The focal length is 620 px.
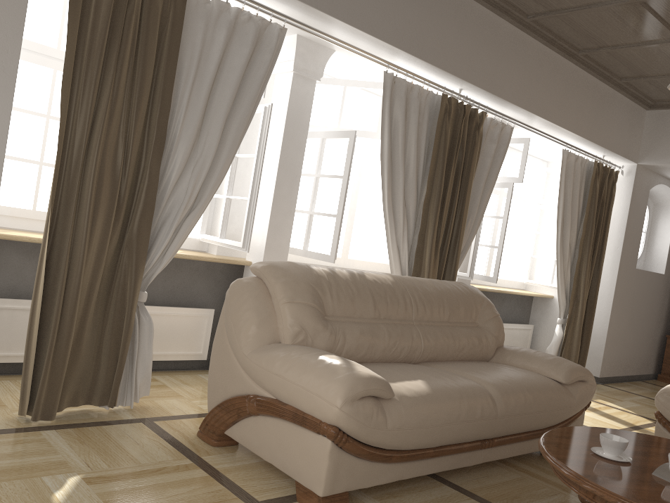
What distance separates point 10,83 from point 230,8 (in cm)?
128

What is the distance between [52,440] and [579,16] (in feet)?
14.0

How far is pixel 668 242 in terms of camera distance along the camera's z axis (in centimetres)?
724

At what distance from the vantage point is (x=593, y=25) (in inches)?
180

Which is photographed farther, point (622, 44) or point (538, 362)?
point (622, 44)

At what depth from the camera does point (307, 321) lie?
2.88m

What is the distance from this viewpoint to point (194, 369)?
4.27 meters

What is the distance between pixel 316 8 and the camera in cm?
349

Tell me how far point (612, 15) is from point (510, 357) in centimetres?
252

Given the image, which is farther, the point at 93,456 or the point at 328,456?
the point at 93,456

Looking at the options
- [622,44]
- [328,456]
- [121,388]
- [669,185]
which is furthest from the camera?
[669,185]

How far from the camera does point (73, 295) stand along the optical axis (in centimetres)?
288

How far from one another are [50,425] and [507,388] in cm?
219

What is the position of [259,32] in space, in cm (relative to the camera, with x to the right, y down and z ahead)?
(-42, -122, 348)

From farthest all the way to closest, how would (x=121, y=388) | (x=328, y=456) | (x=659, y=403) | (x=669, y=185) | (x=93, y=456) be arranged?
(x=669, y=185) > (x=659, y=403) > (x=121, y=388) > (x=93, y=456) > (x=328, y=456)

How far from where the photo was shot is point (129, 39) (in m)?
2.93

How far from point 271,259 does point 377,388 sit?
1.88 metres

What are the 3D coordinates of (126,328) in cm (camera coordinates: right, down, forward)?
(-103, 38, 309)

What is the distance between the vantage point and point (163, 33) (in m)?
3.09

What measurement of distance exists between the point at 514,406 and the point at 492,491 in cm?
42

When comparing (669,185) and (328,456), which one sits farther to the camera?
(669,185)

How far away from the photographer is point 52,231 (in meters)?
2.88

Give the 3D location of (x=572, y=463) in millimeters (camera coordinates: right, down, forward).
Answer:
(863, 769, 2260)
